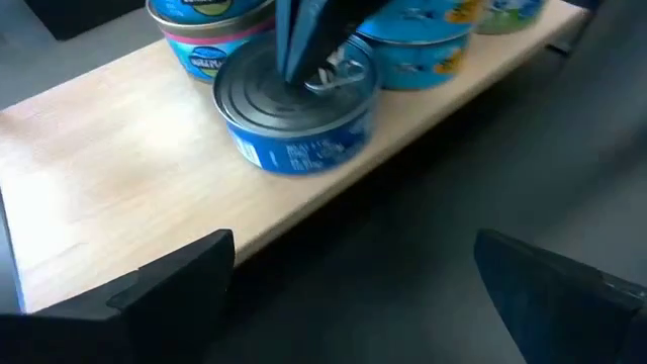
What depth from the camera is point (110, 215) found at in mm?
170

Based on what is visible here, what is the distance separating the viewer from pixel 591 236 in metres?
0.185

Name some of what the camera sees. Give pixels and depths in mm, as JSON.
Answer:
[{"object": "blue tin", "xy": [295, 120], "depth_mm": 157}]

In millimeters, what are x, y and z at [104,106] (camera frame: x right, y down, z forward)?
(-150, -53, 219)

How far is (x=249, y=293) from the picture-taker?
0.184 m

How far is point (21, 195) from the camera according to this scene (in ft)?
0.601

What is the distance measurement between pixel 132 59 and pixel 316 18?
0.587 feet

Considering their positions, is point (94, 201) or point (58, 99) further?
point (58, 99)

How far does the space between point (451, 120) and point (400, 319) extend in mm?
149

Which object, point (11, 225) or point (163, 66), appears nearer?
point (11, 225)

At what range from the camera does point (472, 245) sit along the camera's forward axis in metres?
0.188

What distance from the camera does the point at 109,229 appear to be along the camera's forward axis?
166mm

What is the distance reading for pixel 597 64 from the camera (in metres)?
0.263

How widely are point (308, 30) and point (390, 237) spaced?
0.121m

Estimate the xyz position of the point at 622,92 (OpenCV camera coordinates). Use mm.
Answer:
(223, -70, 244)

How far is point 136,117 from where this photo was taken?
0.210m

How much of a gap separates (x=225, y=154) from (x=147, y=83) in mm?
96

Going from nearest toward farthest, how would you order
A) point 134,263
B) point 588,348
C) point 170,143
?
1. point 588,348
2. point 134,263
3. point 170,143
